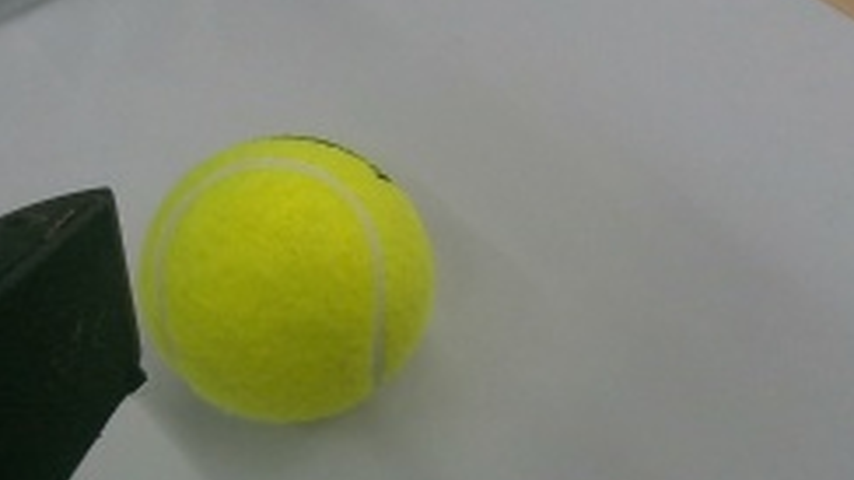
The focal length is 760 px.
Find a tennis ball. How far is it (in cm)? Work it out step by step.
Position in the image: (288, 257)
Endpoints: (287, 138), (287, 422)
Size in the image = 422 - 138 = 284 px
Actual size ~ 6.2 cm
Depth = focal length * actual size / size in the image = 760 * 6.2 / 284 = 16.6 cm
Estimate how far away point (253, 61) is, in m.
0.26
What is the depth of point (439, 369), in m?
0.21
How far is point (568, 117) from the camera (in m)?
0.26
